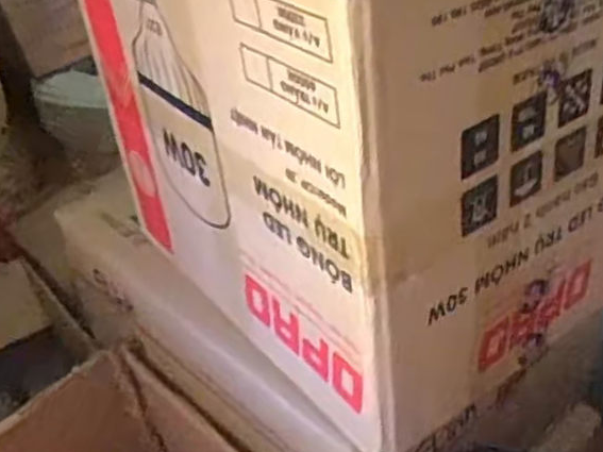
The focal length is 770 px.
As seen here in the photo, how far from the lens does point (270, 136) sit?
509 mm

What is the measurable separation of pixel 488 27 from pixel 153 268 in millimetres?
477

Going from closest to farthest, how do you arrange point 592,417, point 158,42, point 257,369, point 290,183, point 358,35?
point 358,35, point 290,183, point 158,42, point 257,369, point 592,417

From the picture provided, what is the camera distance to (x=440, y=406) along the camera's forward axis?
1.921 feet

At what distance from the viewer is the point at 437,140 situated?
456 millimetres

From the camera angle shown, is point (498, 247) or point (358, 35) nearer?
point (358, 35)

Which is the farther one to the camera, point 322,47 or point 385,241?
point 385,241

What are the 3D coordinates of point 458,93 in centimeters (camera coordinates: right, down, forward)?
(9.4, -7.9, 44.8)

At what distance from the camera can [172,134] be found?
65.7cm

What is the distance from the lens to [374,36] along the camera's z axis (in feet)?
1.280

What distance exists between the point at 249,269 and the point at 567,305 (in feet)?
0.883

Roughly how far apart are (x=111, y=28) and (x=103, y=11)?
16mm

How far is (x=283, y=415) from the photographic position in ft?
2.229

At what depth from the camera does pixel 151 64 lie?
2.059ft

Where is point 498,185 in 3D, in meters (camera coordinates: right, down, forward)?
(0.134, -0.028, 0.514)

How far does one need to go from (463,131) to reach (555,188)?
0.129 m

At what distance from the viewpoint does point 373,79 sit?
40.4cm

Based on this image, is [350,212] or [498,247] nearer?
[350,212]

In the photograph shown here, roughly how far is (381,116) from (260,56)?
0.321 feet

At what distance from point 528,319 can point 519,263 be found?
6.7cm

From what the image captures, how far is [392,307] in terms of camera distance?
499 mm

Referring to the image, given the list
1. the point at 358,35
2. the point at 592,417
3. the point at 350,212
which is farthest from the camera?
the point at 592,417

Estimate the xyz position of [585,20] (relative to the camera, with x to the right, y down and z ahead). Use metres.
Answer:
(0.190, -0.137, 0.494)
